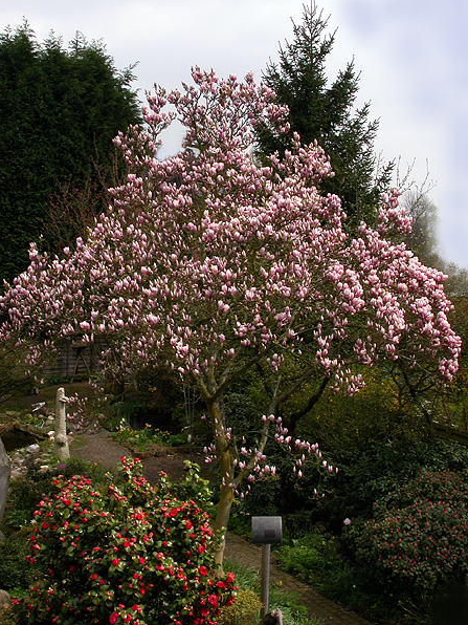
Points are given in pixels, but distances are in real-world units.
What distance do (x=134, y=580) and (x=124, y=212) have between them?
14.7ft

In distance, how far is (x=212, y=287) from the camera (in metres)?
5.64

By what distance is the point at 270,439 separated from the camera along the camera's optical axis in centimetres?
898

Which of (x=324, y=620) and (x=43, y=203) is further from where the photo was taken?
(x=43, y=203)

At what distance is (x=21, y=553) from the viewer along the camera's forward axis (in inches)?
239

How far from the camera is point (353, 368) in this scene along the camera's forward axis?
8.16 meters

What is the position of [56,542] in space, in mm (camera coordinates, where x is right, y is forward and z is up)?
(-1171, 3845, -1512)

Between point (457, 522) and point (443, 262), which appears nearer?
point (457, 522)

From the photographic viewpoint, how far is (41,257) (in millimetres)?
6951

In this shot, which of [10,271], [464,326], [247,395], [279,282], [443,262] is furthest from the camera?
[443,262]

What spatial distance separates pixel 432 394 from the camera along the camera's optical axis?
857 cm

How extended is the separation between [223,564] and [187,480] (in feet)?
7.68

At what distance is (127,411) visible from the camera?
1280 cm

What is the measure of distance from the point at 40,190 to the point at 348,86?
867cm

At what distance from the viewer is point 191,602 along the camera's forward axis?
3844 millimetres

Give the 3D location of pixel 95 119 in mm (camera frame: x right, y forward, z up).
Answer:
(-4075, 17231, 5696)

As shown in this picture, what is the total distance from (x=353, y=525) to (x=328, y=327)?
2308 millimetres

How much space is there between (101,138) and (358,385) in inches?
530

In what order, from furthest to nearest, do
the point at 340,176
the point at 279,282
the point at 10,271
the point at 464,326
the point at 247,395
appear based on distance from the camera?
the point at 10,271
the point at 340,176
the point at 247,395
the point at 464,326
the point at 279,282

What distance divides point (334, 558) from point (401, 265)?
11.5 ft

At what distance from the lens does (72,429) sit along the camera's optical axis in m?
12.3

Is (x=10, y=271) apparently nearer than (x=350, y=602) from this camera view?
No

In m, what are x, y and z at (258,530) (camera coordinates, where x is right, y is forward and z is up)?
(0.19, 4.53, -1.68)
